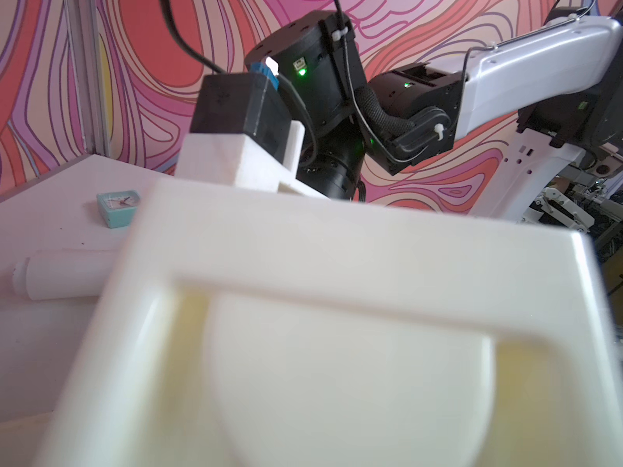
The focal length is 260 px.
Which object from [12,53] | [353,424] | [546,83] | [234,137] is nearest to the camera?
[353,424]

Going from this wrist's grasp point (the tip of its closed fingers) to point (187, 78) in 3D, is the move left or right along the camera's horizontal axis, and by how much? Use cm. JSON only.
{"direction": "left", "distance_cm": 27.2}

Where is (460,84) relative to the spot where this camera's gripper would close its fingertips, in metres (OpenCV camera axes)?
(0.128, -0.170, 0.127)

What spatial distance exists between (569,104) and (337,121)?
0.297 m

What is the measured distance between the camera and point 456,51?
550 millimetres

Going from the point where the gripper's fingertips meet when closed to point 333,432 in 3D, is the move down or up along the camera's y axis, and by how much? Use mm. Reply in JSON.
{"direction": "up", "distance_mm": 19}

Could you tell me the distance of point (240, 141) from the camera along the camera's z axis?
0.080m

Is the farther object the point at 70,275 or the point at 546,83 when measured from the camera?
the point at 70,275

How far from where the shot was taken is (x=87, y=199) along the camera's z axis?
471 millimetres

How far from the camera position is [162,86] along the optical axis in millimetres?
576

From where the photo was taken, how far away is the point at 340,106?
0.671 ft

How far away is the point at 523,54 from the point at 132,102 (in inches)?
27.97

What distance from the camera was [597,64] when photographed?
0.866 feet

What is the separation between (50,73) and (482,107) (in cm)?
71.0

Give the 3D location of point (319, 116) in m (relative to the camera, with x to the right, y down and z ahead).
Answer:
(0.006, -0.083, 0.198)

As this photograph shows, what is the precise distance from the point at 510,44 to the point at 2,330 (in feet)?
1.933

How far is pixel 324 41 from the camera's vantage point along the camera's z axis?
178 mm

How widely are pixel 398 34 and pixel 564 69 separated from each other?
1.191ft

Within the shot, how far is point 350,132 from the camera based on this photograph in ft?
0.745

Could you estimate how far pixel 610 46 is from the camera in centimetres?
25.5

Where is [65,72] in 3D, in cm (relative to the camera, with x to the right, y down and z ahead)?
(-48.7, -29.8, 51.1)

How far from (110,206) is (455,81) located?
0.512m

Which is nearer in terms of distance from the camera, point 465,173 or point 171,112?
point 171,112

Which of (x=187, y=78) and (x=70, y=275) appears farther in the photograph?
(x=187, y=78)

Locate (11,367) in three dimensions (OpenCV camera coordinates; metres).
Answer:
(-0.295, 0.123, 0.258)

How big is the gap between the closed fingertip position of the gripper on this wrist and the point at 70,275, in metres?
0.379

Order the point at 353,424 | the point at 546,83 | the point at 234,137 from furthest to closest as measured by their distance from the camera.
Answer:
the point at 546,83, the point at 234,137, the point at 353,424
